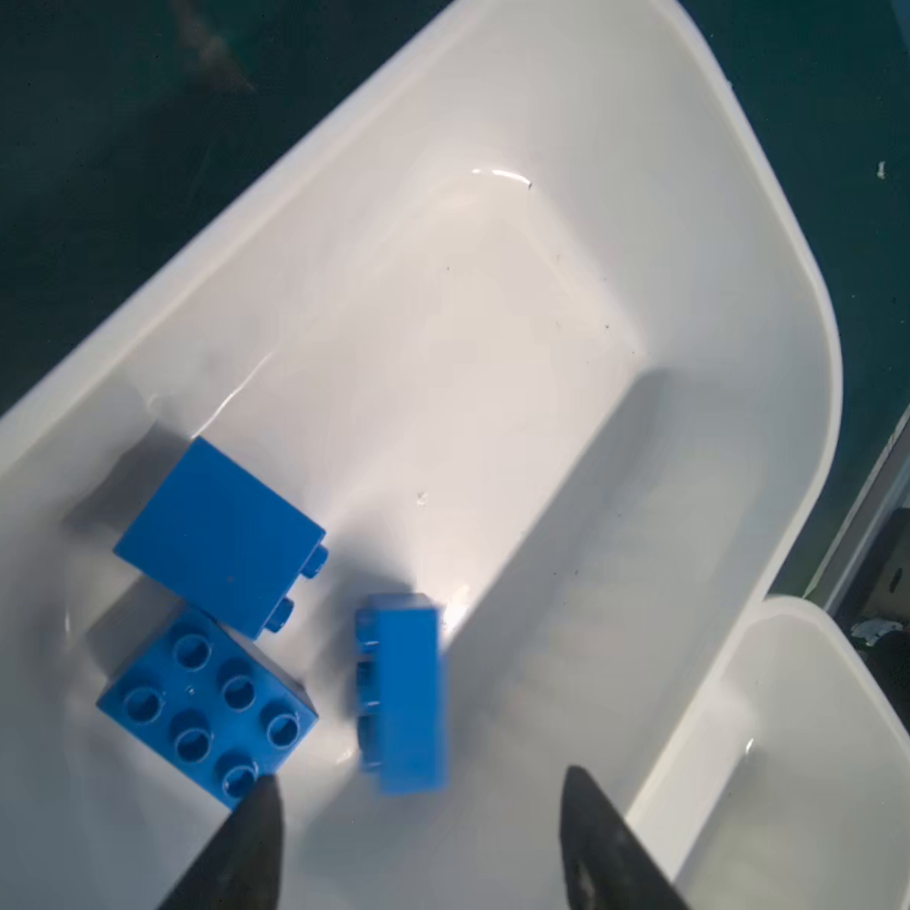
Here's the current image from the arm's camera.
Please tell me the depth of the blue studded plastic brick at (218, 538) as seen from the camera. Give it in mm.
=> 123 mm
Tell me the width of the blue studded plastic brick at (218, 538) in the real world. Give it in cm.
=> 4 cm
